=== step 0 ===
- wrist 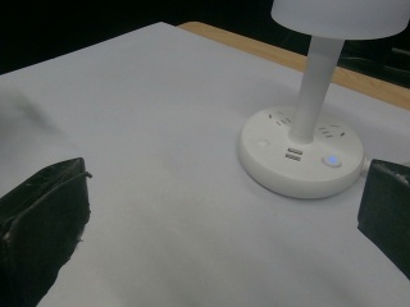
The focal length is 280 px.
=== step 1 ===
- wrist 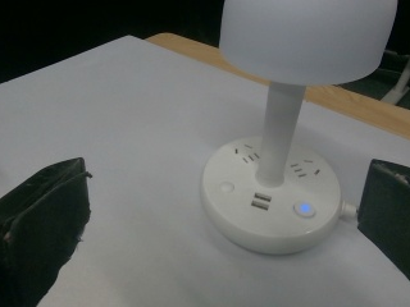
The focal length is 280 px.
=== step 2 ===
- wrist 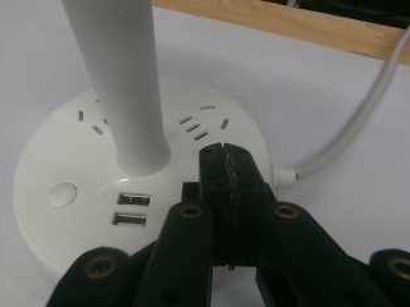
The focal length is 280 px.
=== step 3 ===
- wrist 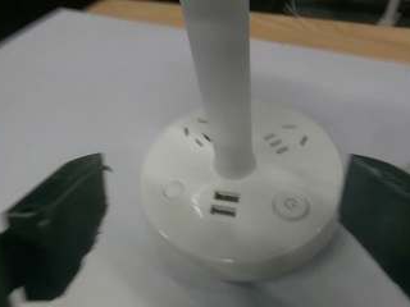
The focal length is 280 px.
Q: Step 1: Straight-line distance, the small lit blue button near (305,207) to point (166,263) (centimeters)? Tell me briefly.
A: About 11.5 centimeters apart.
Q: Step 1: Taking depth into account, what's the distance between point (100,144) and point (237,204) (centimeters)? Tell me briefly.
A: Around 18.7 centimeters.
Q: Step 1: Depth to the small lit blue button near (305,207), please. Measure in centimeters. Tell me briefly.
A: Roughly 21.6 centimeters from the viewpoint.
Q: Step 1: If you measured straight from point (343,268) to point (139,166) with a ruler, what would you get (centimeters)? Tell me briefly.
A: 20.6 centimeters or so.
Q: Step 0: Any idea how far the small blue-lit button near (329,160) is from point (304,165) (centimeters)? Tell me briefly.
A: Roughly 2.4 centimeters in a straight line.
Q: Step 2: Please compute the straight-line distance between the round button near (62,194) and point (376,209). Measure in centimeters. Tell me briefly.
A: Around 15.4 centimeters.
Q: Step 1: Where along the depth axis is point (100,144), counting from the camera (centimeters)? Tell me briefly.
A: Depth: 32.3 centimeters.
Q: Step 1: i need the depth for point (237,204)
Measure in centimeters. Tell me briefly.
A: Maybe 22.2 centimeters.
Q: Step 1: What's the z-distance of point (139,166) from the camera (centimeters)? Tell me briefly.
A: Around 29.5 centimeters.
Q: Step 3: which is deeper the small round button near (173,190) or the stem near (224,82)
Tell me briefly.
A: That's the small round button.
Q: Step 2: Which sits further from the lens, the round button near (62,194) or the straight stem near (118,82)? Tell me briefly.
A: Farther: the round button
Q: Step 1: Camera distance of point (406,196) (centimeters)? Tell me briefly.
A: About 7.4 centimeters from the camera.
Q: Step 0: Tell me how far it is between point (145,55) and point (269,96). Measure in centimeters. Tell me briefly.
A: It's about 24.0 centimeters.
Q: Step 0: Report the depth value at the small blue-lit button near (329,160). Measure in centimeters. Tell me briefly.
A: Roughly 25.1 centimeters from the viewpoint.
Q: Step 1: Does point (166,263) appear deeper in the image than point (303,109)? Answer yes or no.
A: No.
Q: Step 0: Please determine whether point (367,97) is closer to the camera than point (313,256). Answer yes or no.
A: No.
